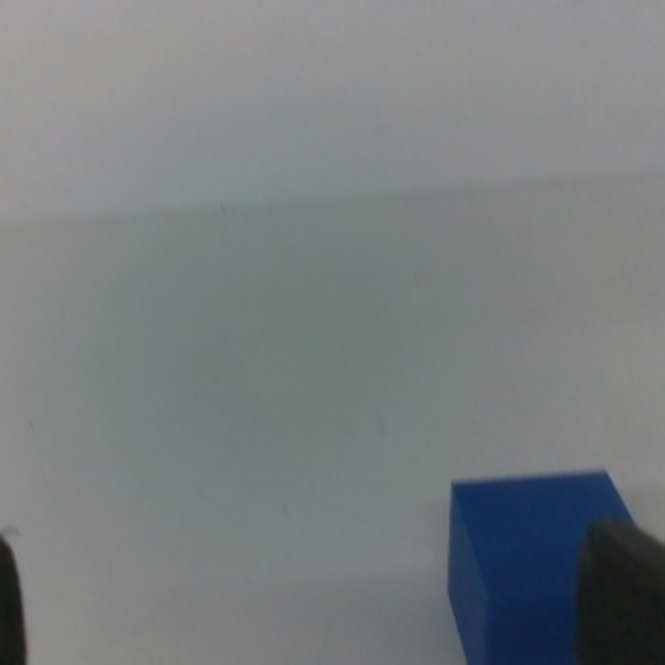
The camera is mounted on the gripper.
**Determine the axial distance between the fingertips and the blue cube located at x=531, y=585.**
About 114 mm

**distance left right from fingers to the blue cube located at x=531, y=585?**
69 mm to the right

